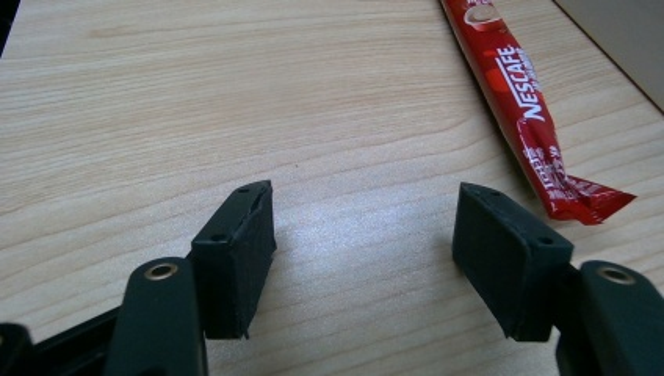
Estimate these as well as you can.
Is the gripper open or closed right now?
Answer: The gripper is open, with a wide gap between its fingers.
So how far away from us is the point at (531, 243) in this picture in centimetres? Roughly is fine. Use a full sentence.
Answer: Along the camera's viewing axis, the point at (531, 243) is 6cm out.
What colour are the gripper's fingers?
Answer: Black
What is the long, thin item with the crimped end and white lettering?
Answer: A Nescafé coffee stick packet
